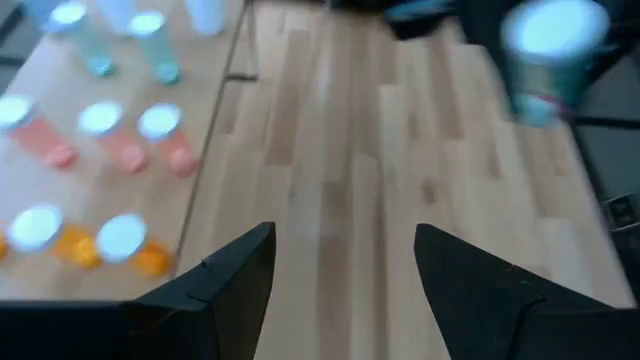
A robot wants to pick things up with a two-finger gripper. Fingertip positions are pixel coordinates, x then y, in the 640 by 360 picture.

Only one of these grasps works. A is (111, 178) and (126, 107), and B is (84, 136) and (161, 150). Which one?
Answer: A

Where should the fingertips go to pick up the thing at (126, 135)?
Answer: [[90, 157], [146, 124]]

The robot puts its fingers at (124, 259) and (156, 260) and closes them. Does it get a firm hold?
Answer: No

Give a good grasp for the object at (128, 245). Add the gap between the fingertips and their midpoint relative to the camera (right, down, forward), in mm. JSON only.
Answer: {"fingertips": [[115, 282], [167, 223]], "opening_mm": 48, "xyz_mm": [-120, 46, 216]}

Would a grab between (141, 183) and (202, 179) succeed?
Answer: No

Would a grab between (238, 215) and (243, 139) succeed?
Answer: No

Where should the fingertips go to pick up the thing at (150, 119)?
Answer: [[142, 158], [201, 132]]

